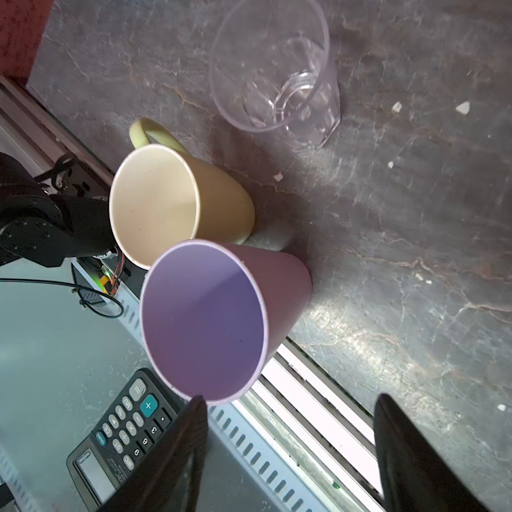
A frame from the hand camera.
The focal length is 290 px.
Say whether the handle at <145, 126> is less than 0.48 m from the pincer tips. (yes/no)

yes

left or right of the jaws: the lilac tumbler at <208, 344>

left

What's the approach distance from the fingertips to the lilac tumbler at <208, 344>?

9.2 cm

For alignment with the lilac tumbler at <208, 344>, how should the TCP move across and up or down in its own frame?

left by 5.4 cm / down by 6.0 cm

